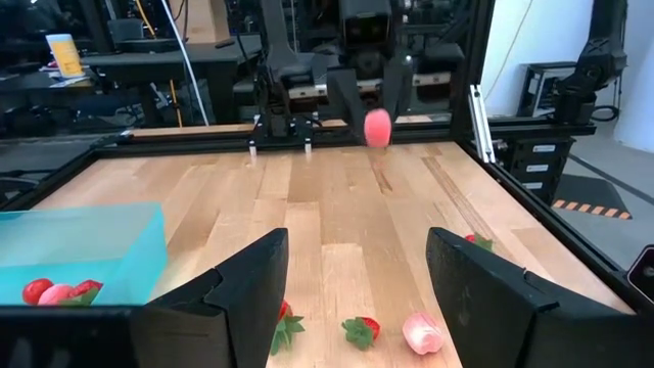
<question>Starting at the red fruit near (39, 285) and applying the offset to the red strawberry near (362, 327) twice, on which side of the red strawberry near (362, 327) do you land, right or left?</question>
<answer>right</answer>
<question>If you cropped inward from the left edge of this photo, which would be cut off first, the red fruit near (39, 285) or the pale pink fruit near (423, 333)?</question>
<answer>the red fruit</answer>
